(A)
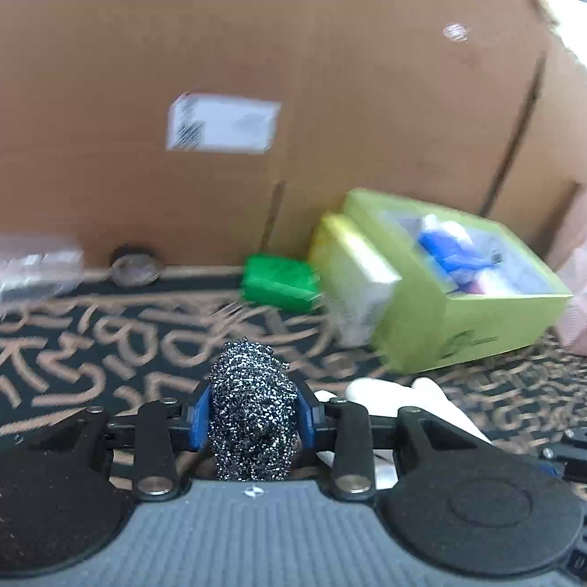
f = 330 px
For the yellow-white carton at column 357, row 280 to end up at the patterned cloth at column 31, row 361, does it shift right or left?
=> left
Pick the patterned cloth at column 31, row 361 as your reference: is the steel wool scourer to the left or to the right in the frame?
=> right
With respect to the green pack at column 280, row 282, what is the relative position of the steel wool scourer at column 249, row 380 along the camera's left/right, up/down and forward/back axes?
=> left: 2.0 cm, then down: 5.1 cm, then back: 16.4 cm
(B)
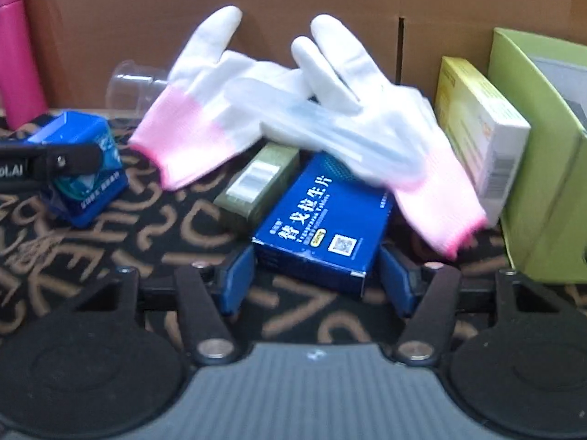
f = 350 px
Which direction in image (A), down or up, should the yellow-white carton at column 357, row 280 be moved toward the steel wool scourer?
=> down
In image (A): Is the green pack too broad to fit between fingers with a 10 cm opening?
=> no
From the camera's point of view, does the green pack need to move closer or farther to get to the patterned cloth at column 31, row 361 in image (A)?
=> closer
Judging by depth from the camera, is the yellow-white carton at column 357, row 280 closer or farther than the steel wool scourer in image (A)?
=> farther
